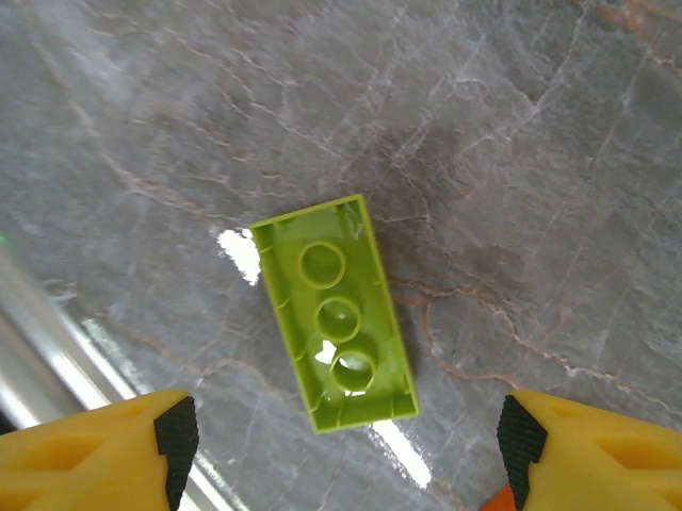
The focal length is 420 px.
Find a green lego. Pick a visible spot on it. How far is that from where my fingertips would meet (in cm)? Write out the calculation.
Where the fingertips would meet: at (346, 408), depth ≈ 9.3 cm
Green lego: at (325, 279), depth ≈ 11.6 cm
Forward = object depth - fingertip depth = 11.6 - 9.3 = 2.3 cm
Right of the fingertips ≈ -0.6 cm
Down from the fingertips ≈ -2.8 cm
Straight-line distance = √(forward² + right² + down²) = √(2.3² + (-0.6)² + (-2.8)²) = 3.7 cm
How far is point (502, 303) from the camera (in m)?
0.121
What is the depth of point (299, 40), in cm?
11.4
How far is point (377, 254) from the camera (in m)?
0.110
